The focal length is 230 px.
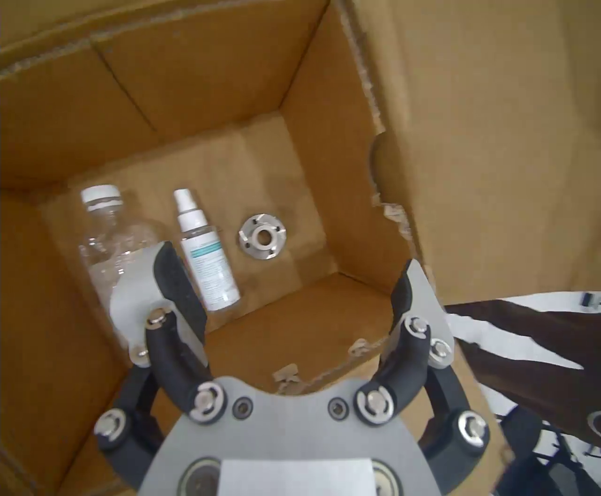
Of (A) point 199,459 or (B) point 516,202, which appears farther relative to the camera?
(B) point 516,202

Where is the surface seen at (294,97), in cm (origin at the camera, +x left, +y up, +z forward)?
(-0.2, 15.8, 22.7)

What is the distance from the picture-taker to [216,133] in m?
0.26

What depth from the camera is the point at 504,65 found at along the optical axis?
0.362ft

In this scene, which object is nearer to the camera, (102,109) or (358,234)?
(102,109)

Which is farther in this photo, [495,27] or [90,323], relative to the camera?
[90,323]

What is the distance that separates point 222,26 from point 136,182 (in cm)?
18.2

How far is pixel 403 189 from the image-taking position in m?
0.16

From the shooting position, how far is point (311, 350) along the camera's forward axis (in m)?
0.18

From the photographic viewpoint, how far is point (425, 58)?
0.13 metres

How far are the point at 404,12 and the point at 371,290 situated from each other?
220mm

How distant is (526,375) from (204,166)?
117.4cm

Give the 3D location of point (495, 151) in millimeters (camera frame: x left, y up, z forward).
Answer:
(-122, 60, 127)

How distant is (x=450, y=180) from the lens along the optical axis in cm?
14.5

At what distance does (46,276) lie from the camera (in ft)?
0.63

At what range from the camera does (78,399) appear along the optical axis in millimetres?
168

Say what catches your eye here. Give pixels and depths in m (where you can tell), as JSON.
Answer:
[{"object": "clear plastic bottle", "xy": [105, 230]}, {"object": "round metal flange", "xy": [263, 236], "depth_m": 0.279}, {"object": "box", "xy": [188, 71], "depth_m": 0.152}, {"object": "white spray bottle", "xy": [207, 253], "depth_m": 0.237}]

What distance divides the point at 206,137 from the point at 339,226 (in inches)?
7.23
